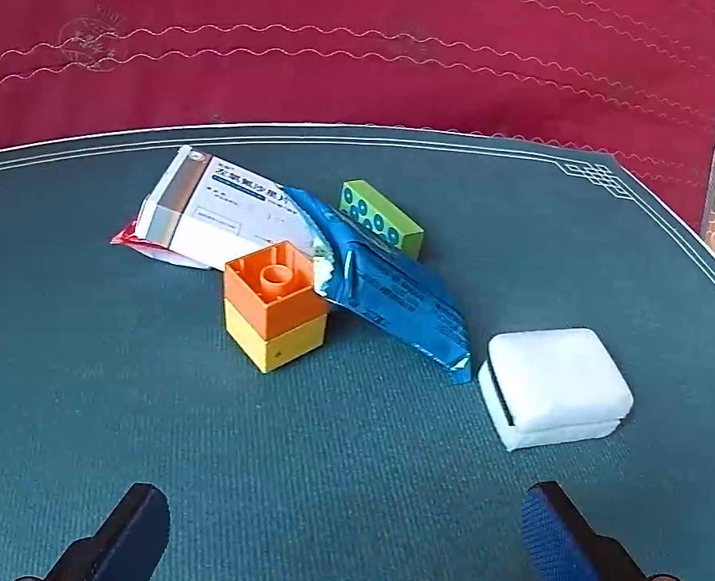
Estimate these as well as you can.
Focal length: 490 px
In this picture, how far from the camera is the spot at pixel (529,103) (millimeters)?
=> About 525 mm from the camera.
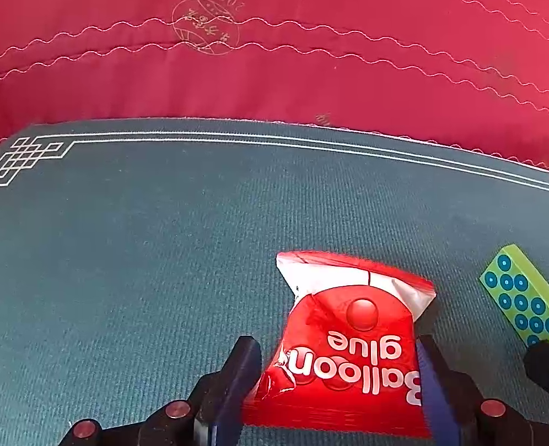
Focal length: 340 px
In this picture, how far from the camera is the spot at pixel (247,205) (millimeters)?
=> About 210 mm from the camera.
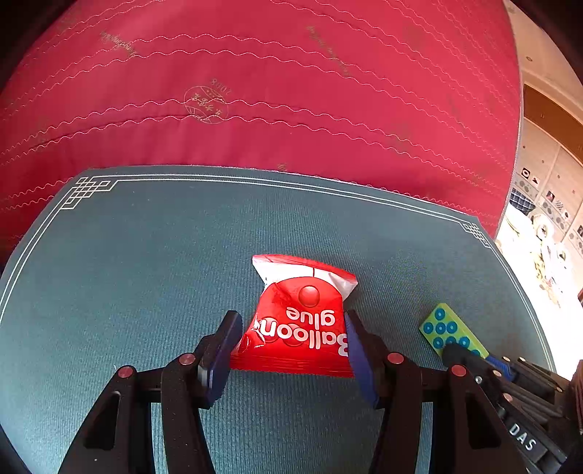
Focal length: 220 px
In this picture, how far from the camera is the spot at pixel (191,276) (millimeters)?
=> About 154 mm from the camera.
